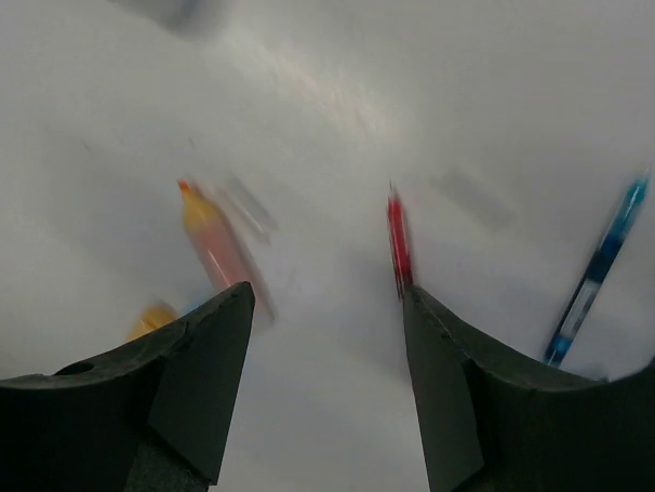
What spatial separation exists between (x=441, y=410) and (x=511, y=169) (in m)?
0.166

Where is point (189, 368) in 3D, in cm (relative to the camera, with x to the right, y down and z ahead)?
(-2.9, 2.6, 9.2)

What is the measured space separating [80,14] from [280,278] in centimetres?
20.7

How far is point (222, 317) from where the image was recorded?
0.114m

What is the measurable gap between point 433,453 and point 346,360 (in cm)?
16.7

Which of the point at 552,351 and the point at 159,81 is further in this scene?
the point at 159,81

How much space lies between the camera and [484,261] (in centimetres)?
23.2

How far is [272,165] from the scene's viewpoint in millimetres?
253

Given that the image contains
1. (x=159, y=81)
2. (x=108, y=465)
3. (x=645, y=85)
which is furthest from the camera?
(x=159, y=81)

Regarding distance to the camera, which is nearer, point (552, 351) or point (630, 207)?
point (630, 207)

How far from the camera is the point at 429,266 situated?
24.0 centimetres

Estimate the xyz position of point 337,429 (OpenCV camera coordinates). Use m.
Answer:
(0.007, 0.119, 0.277)

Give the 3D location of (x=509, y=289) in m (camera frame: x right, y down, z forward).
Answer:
(0.101, 0.024, 0.231)

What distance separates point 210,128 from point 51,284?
174mm

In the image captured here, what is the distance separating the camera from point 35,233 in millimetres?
309

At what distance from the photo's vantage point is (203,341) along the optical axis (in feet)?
0.327

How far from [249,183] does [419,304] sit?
0.165 meters

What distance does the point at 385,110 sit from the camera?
0.754ft

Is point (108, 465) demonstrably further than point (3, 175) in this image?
No

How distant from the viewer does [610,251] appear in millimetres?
212

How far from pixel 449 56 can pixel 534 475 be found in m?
0.210

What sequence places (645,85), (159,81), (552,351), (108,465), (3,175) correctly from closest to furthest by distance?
(108,465)
(645,85)
(552,351)
(159,81)
(3,175)

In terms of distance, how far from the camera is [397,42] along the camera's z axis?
22.2cm
